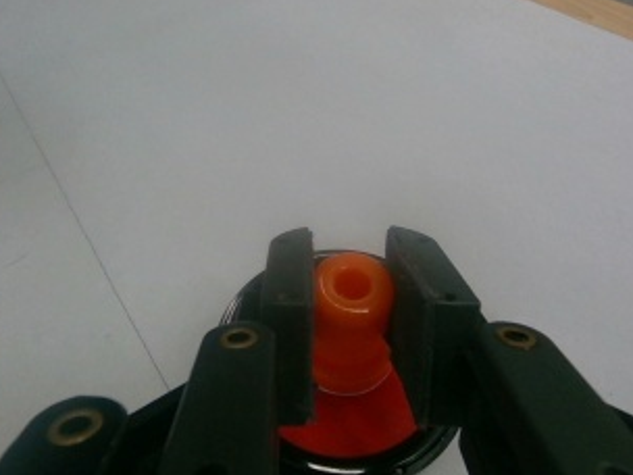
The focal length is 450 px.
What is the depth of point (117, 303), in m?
0.15
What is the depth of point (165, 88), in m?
0.23
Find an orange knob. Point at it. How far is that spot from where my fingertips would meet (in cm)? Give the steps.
Where the fingertips would meet: pixel (344, 275), depth ≈ 11.2 cm
Orange knob: pixel (355, 286), depth ≈ 9.7 cm
Ahead = object depth - fingertip depth = 9.7 - 11.2 = -1.5 cm
Right of the fingertips ≈ 0.1 cm
Down from the fingertips ≈ 0.1 cm
Distance = √(ahead² + right² + down²) = √((-1.5)² + 0.1² + 0.1²) = 1.5 cm
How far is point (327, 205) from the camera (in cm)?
17.3
